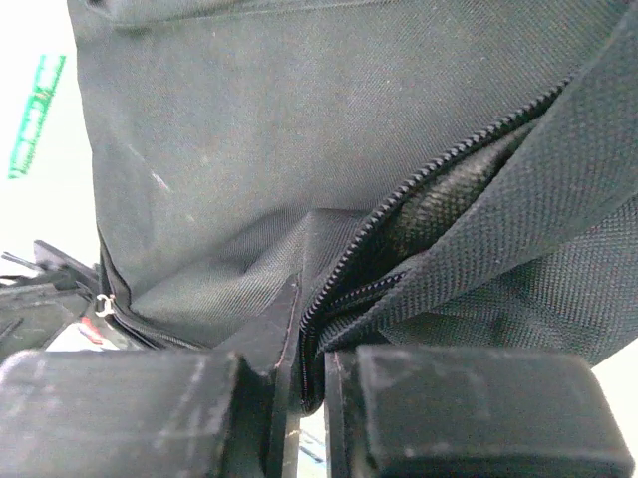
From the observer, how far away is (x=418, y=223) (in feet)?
0.394

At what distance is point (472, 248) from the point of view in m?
0.107

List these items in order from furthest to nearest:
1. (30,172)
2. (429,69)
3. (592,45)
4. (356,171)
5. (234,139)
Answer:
(30,172) → (234,139) → (356,171) → (429,69) → (592,45)

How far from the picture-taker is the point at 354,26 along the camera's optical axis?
17.4 centimetres

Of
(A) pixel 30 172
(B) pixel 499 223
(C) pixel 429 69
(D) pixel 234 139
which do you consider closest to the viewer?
(B) pixel 499 223

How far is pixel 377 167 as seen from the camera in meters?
0.185

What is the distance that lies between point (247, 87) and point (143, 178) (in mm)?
97

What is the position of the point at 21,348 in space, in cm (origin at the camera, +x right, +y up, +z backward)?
(-17.7, -6.5, -22.9)

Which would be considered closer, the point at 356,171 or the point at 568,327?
the point at 568,327

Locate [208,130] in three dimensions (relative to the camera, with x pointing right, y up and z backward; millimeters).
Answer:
(-63, 61, -221)

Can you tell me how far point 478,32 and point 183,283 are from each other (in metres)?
0.193

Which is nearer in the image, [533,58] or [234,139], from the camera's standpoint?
[533,58]

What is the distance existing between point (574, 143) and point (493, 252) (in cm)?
3.5

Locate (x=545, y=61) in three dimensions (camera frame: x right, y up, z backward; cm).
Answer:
(8.2, 6.5, -14.1)

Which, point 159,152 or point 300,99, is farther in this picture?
point 159,152

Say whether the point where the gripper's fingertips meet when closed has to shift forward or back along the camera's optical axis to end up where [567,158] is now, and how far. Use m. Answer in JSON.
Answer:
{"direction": "back", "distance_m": 0.046}

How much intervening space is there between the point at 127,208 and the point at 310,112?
0.150 metres

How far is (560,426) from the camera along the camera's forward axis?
3.0 cm

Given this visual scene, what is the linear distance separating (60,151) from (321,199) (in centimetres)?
32.9

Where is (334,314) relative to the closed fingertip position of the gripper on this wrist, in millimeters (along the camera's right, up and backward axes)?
(6, -2, 47)

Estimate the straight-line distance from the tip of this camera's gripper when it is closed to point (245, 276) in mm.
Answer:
61

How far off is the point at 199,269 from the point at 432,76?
161 millimetres

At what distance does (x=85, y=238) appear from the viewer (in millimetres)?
407

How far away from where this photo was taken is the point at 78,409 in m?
0.030

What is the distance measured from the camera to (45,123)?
385mm

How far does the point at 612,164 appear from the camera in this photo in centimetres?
10.3

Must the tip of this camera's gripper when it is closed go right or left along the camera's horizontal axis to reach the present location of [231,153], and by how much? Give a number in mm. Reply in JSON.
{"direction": "left", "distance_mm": 47}
